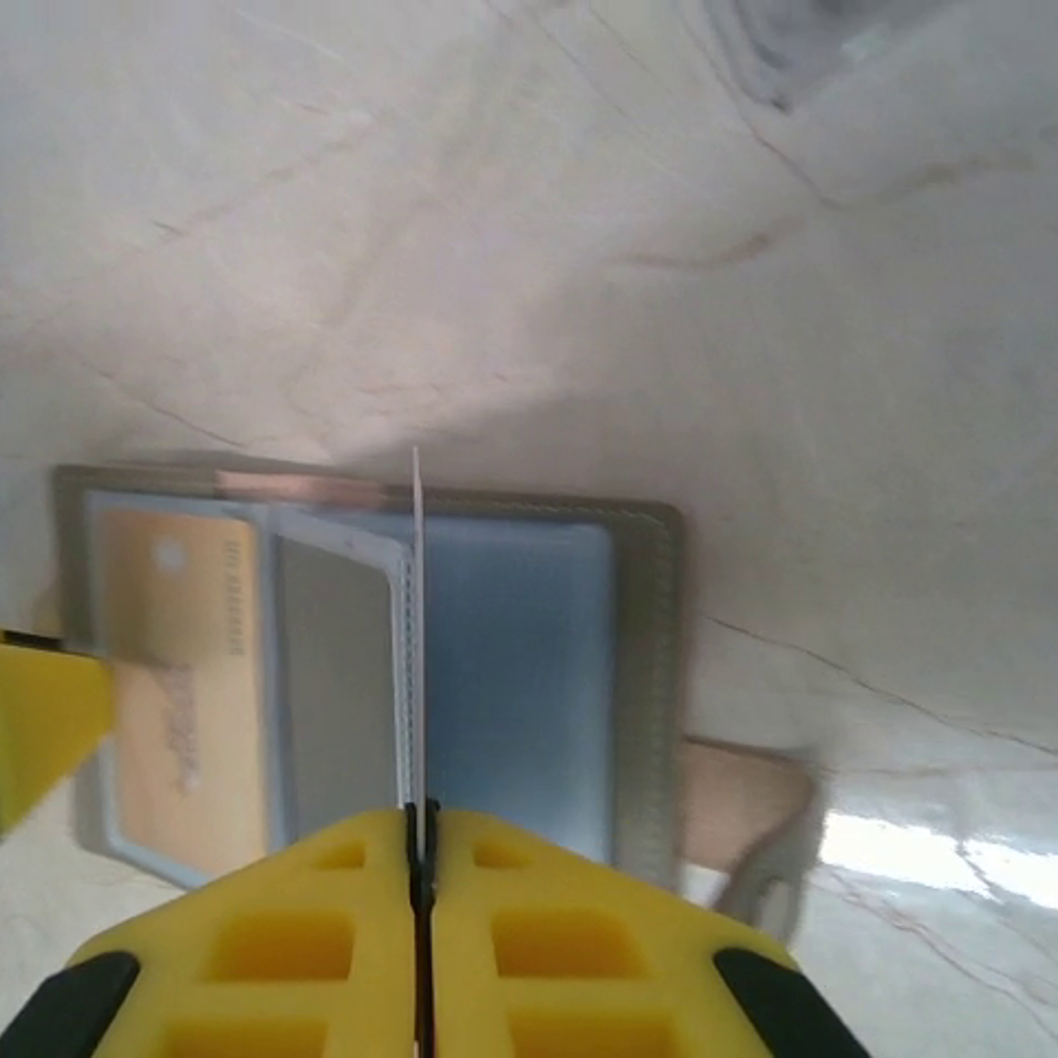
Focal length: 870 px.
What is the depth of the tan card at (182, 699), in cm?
20.7
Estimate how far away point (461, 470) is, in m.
0.16
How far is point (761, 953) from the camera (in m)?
0.06
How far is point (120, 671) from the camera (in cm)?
21.2
